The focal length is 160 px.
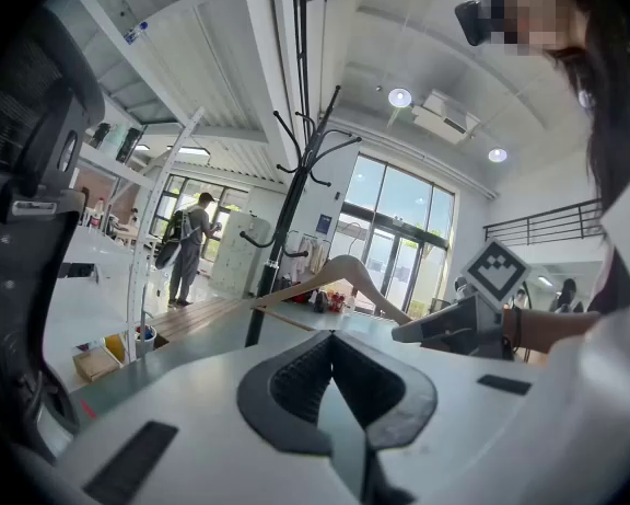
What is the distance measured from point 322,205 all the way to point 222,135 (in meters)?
2.611

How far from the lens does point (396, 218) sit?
4.271 meters

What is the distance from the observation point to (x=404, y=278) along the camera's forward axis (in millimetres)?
4231

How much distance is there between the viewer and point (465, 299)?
0.471ft

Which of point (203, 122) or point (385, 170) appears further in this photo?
point (385, 170)

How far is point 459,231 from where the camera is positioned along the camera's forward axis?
398.1 cm

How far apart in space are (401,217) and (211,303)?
4.937 metres

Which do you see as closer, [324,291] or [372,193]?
[324,291]

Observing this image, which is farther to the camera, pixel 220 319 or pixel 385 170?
pixel 385 170

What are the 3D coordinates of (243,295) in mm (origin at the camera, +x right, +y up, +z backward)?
(-1604, -954, -3526)

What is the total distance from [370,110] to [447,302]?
19.470 feet

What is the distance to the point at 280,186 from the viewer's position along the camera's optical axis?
13.821 feet

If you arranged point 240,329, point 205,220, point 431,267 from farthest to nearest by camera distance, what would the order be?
point 431,267
point 205,220
point 240,329

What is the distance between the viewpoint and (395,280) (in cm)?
422.7

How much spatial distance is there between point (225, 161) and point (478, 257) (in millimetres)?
4945

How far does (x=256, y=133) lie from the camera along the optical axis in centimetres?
227.9

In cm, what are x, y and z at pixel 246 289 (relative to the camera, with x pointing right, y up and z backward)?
(-157.3, -85.6, -365.2)

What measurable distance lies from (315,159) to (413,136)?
5198 mm

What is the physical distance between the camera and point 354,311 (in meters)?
4.106

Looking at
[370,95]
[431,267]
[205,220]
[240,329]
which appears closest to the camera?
[240,329]

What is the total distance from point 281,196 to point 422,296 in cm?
487.8

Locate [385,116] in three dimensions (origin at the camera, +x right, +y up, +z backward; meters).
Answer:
(1.974, 3.944, -3.680)

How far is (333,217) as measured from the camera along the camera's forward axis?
400.5 cm
